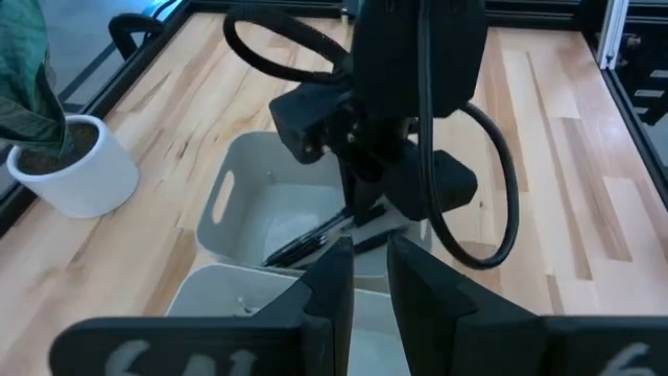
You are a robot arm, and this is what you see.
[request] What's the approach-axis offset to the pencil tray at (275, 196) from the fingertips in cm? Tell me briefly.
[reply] I'd say 27.0 centimeters.
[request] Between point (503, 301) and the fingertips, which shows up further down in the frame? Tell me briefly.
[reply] Point (503, 301) is further down in the frame.
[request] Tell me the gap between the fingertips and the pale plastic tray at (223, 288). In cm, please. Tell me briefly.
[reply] 21.0 centimeters away.
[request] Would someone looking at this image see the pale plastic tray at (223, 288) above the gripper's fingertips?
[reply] No.
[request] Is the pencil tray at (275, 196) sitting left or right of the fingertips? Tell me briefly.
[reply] I'm going with left.
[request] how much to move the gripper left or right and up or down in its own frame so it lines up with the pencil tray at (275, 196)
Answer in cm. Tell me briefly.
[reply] You'd move 8.3 centimeters left and 8.4 centimeters down.
